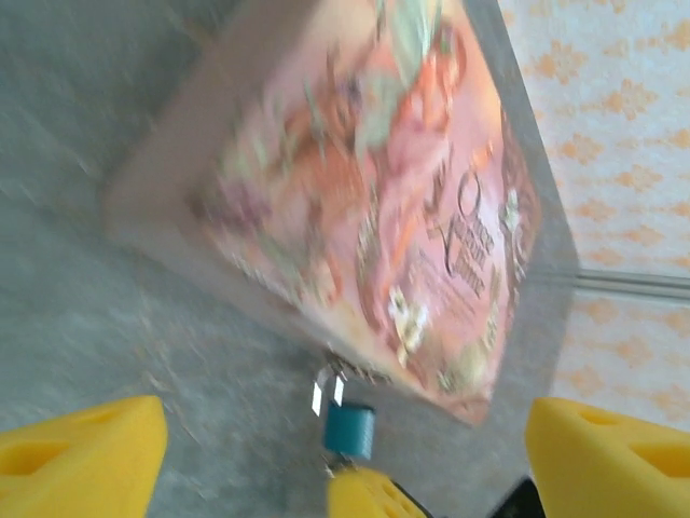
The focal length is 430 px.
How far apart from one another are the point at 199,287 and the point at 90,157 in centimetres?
7.6

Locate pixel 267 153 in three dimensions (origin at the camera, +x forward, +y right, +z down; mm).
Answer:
(130, -22, -33)

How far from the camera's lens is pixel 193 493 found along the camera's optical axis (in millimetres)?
218

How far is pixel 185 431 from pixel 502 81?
45.5cm

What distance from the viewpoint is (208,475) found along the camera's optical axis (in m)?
0.22

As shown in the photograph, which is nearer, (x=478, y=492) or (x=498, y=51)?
(x=498, y=51)

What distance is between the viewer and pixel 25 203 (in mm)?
156

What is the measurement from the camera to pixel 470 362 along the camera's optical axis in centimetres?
25.5

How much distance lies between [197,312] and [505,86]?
422mm

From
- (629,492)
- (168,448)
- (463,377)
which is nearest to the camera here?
(629,492)

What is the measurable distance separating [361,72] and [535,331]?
560mm

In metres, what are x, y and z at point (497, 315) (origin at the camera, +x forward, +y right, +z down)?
(0.279, 0.104, 0.037)

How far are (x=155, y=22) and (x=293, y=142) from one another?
0.10 meters

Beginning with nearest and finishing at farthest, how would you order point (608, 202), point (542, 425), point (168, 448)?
point (542, 425) → point (168, 448) → point (608, 202)

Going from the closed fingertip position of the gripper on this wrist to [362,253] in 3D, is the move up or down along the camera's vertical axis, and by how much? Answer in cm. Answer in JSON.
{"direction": "up", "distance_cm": 3.7}

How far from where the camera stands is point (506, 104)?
0.47m

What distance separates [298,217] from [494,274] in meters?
0.17

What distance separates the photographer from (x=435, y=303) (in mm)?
218

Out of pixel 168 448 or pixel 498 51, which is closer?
pixel 168 448

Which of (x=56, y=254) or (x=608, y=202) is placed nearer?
(x=56, y=254)

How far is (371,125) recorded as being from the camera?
0.17 meters

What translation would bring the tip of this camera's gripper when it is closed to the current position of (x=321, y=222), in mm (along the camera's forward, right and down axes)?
(57, -7, -48)

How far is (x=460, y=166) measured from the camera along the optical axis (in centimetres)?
22.5

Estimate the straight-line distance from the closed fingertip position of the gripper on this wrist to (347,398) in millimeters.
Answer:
222

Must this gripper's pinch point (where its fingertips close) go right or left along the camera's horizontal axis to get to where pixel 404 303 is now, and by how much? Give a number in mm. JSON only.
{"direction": "right", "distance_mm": 29}

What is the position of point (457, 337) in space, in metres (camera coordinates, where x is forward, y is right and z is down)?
(0.239, 0.067, 0.044)

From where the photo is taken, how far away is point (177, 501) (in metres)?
0.21
